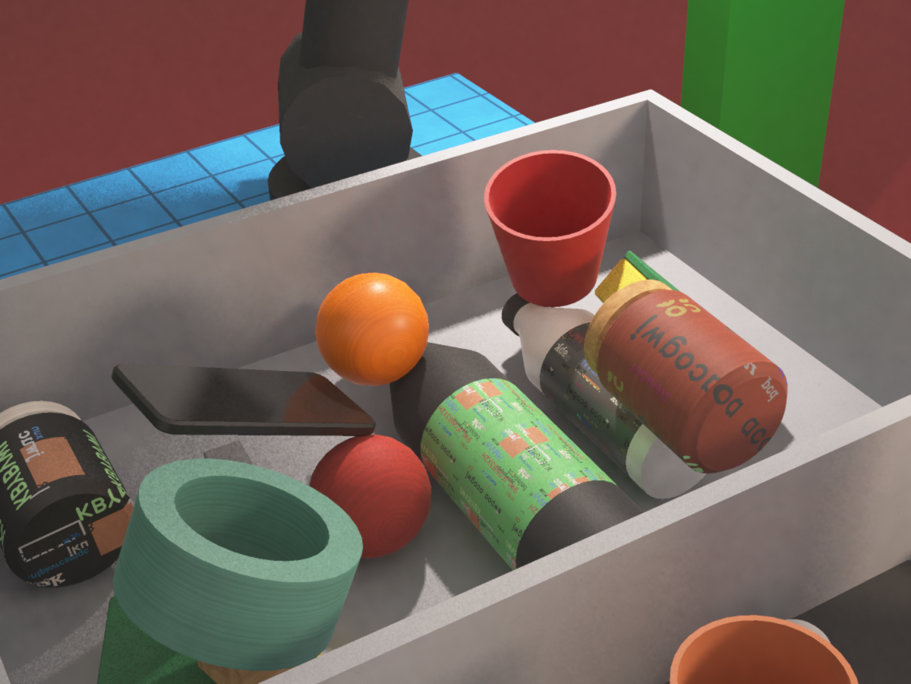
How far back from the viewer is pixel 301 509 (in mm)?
668

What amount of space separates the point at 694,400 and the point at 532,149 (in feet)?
1.105

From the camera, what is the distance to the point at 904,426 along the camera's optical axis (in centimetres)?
70.9

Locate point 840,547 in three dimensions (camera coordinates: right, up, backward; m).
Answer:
(0.213, -0.114, -0.739)

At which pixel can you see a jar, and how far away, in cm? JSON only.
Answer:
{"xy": [685, 375], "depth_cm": 72.4}

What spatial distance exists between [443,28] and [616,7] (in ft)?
1.398

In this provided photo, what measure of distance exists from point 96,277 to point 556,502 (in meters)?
0.344

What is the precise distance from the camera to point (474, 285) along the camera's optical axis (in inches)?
40.67

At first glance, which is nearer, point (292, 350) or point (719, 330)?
point (719, 330)

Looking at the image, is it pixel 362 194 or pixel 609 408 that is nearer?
pixel 609 408

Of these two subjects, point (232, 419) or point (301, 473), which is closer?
point (232, 419)

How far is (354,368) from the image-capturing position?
2.647ft

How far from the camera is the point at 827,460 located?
68.7 cm

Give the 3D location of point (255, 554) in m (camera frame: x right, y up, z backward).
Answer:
(-0.102, -0.109, -0.683)

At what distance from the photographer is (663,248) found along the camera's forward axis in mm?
1071

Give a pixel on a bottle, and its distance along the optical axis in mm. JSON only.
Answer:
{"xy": [502, 457], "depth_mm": 759}

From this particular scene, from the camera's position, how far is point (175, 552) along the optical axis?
589mm

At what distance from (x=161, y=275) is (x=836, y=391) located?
464 mm

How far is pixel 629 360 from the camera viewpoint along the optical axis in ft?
2.475
